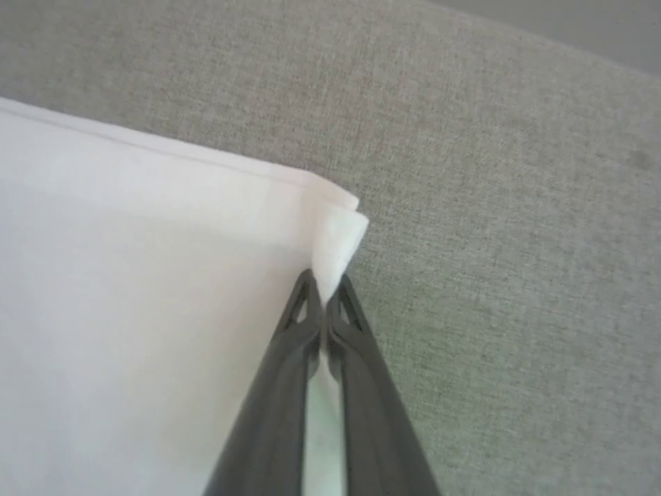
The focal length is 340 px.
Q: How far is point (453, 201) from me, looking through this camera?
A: 4 inches or so.
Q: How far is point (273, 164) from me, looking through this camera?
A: 4 inches or so.
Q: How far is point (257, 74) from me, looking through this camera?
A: 4 inches or so.
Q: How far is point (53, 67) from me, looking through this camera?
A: 4 inches or so.
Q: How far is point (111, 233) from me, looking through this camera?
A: 4 inches or so.
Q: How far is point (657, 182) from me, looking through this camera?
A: 4 inches or so.
